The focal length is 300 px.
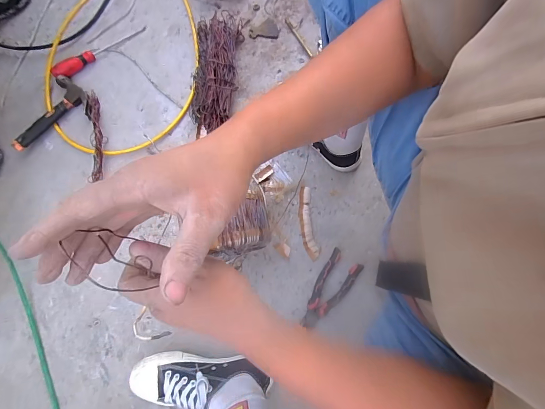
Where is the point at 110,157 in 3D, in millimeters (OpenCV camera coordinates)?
(-364, -105, 670)

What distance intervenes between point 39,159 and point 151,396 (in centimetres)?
55.9

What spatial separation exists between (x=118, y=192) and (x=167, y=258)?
1.98 inches

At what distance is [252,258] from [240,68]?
18.54 inches

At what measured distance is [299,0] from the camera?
79.9 cm

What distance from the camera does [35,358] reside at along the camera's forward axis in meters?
0.564

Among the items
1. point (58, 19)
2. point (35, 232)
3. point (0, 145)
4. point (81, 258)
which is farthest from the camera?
point (58, 19)

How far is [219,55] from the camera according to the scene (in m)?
0.683

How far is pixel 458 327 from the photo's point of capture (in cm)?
18.0

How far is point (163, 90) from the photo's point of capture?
0.732 meters

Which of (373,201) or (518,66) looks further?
(373,201)

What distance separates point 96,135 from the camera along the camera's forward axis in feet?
2.150

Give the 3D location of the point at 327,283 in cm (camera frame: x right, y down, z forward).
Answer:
(11.2, 16.0, 60.2)

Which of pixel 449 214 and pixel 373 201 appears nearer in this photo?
pixel 449 214

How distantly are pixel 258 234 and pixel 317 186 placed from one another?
8.79 inches

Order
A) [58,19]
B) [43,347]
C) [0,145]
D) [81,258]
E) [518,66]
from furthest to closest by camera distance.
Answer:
[58,19], [0,145], [43,347], [81,258], [518,66]

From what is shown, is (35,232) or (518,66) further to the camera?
(35,232)

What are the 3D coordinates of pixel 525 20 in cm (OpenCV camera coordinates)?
(12.9, -9.4, 15.2)

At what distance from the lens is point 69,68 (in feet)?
2.335

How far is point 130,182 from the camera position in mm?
182

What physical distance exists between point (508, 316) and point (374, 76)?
0.210 m

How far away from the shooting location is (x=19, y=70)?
0.723 meters

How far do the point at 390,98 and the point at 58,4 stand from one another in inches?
36.99
